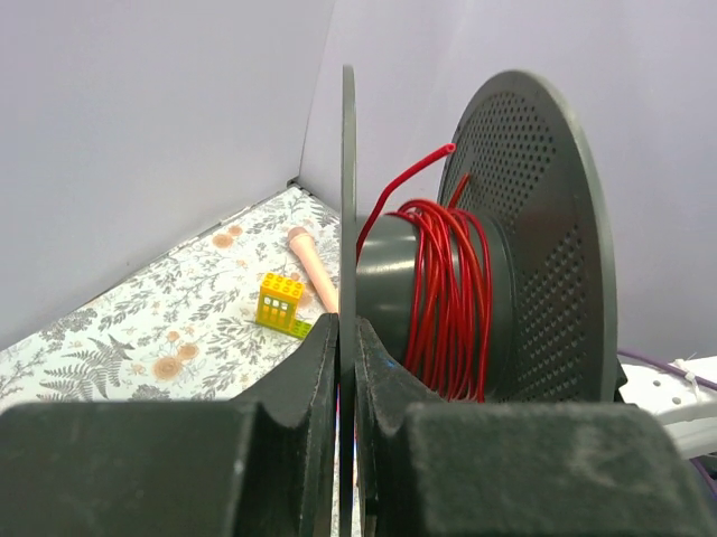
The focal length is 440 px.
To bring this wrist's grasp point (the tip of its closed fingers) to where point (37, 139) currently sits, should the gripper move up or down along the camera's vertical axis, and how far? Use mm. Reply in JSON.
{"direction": "up", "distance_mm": 177}

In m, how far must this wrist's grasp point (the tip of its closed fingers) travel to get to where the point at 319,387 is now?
0.061

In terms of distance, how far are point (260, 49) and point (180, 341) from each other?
502 mm

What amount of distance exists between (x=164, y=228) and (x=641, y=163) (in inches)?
31.16

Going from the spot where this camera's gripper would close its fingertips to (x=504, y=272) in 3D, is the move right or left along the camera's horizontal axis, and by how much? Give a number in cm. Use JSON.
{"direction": "right", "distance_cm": 5.9}

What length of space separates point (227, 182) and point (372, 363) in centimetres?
83.2

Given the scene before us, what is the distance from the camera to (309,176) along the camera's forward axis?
3.477ft

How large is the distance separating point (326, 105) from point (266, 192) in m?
0.235

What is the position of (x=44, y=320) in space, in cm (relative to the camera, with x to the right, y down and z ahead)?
(-47.2, 7.4, 67.1)

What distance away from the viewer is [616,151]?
66.6 centimetres

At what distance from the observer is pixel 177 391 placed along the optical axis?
0.655 meters

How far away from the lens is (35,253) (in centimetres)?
60.1

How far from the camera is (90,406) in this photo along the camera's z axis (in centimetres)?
3.4

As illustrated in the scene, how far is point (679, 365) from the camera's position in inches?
17.25

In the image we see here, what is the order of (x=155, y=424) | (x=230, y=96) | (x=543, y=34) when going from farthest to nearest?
(x=230, y=96)
(x=543, y=34)
(x=155, y=424)

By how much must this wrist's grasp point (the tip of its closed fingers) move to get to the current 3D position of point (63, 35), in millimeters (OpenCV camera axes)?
(-313, -279, 327)

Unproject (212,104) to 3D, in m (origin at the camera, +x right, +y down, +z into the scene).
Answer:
(-0.224, -0.275, 0.714)

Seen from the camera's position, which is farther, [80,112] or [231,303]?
[231,303]

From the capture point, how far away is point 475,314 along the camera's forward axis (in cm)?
16.5

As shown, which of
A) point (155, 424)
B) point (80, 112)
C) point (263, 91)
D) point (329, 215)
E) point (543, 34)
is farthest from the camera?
point (329, 215)

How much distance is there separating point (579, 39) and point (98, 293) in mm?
846

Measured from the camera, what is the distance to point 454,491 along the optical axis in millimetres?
34

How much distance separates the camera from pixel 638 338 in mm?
801

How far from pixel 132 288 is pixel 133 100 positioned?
1.042 ft

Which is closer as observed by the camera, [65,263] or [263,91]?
[65,263]

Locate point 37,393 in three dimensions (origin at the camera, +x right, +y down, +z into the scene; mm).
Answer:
(-434, 168, 603)

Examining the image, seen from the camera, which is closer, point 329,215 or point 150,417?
point 150,417
